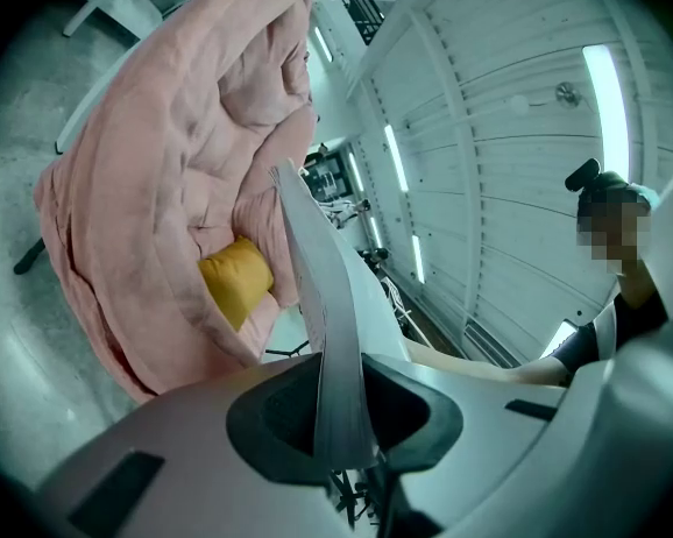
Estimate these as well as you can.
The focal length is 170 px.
Which lies at a shorter distance from the camera: the spot at pixel <275, 146> or the spot at pixel <420, 122>? The spot at pixel <275, 146>
Which of these two is further from the camera: the spot at pixel <280, 125>, the spot at pixel <256, 115>? The spot at pixel <280, 125>
Determine the additional camera distance of the spot at pixel <280, 228> over the spot at pixel <250, 119>. Roughly is fine. About 24 cm
From where this photo was taken, how far away is the spot at pixel <275, 118>? Roughly is fine. About 37 cm
